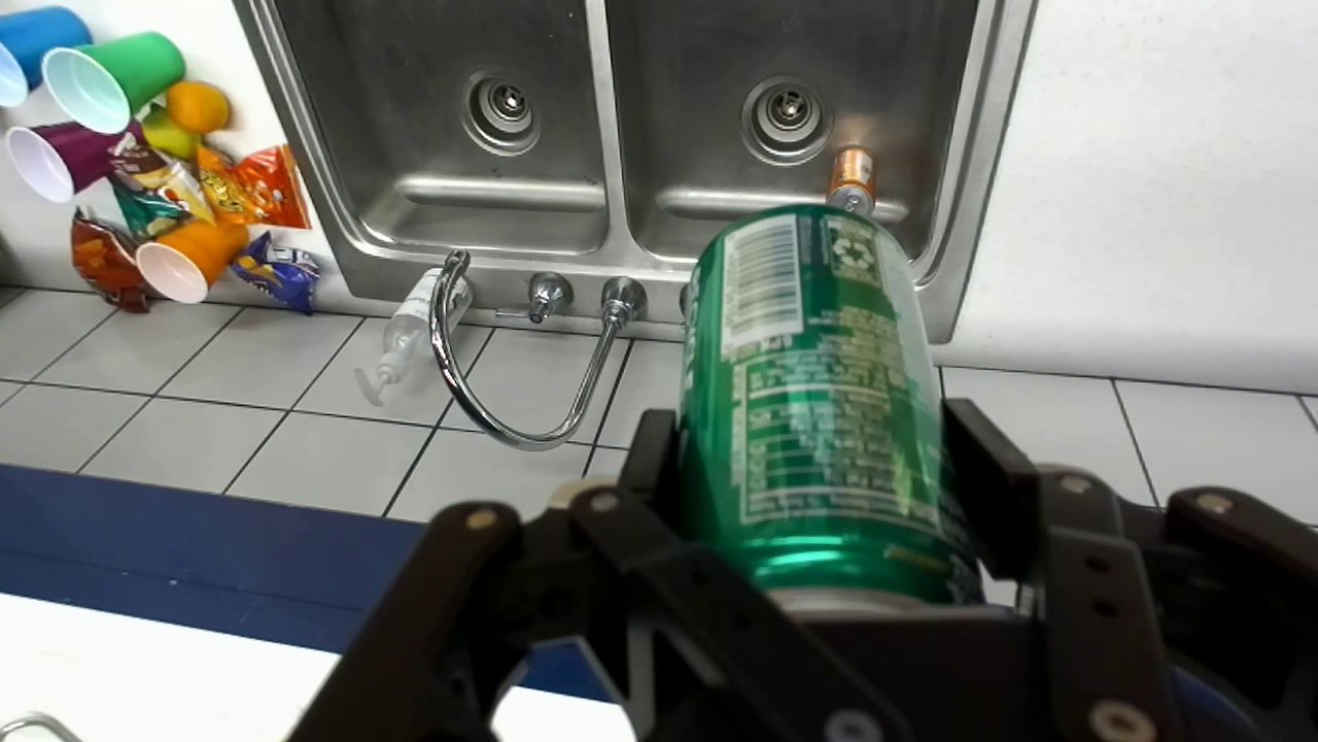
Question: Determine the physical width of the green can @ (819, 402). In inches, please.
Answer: 2.0 in

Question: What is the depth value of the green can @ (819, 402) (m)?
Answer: Looks like 0.136 m.

